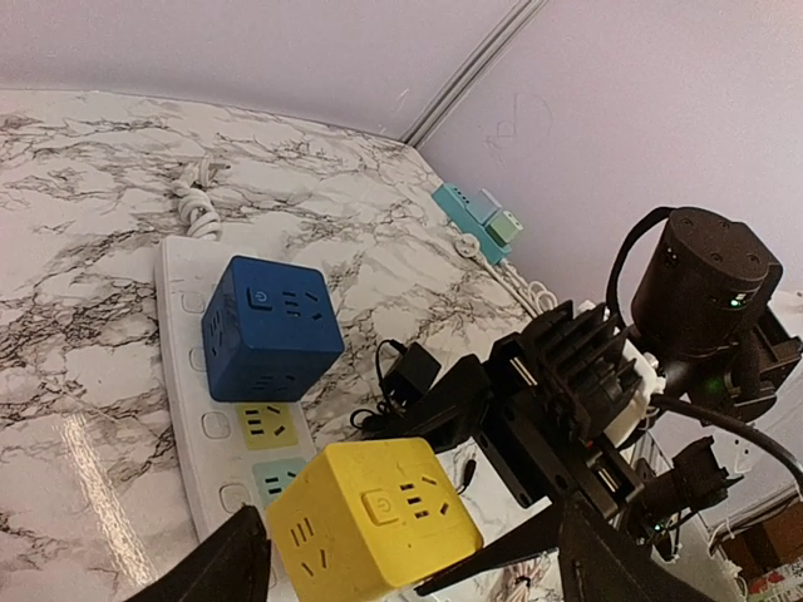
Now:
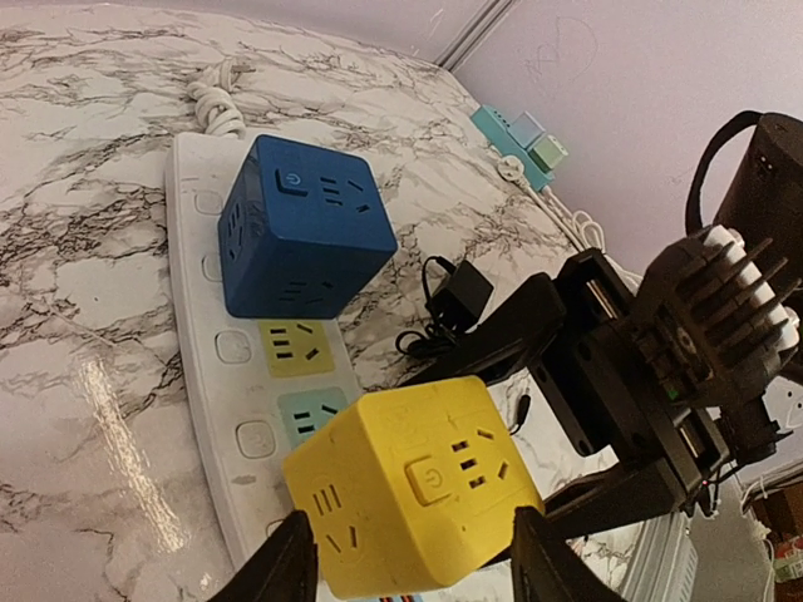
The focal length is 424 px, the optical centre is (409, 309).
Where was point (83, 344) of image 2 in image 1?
[90, 419]
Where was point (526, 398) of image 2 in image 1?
[472, 462]
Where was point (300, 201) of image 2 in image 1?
[266, 315]
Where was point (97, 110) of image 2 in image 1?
[92, 206]
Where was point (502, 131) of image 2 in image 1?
[461, 208]
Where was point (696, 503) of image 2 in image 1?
[653, 547]
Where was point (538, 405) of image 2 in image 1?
[484, 469]
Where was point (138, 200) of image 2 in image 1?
[131, 293]
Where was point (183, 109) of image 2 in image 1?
[167, 205]
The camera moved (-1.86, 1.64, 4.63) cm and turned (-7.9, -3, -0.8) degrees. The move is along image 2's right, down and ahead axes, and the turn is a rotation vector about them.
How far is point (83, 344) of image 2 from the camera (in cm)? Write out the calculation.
Same point in image 1: (90, 419)
Lens distortion: too large to triangulate
Depth ≈ 15.5 cm
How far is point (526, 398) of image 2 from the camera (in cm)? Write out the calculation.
Same point in image 1: (472, 462)
Lens distortion: too large to triangulate
Depth ≈ 32.1 cm
